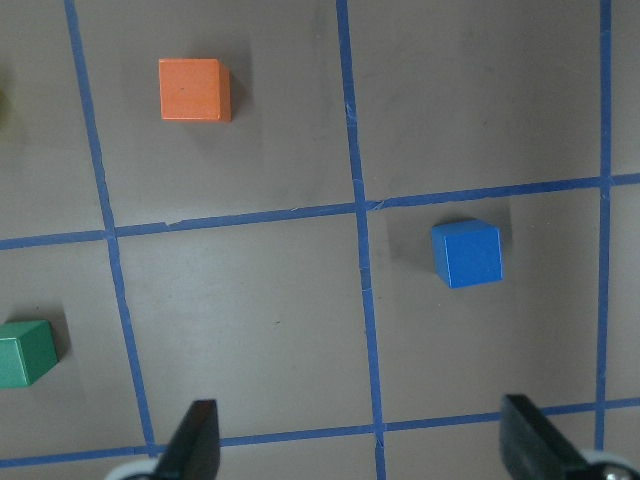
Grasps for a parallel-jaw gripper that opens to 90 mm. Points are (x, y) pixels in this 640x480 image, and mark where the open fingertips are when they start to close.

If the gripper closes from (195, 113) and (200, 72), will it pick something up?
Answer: No

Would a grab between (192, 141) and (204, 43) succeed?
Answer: Yes

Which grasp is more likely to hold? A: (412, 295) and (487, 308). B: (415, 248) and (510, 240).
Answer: B

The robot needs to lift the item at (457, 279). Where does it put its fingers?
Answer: [[428, 275], [496, 222]]

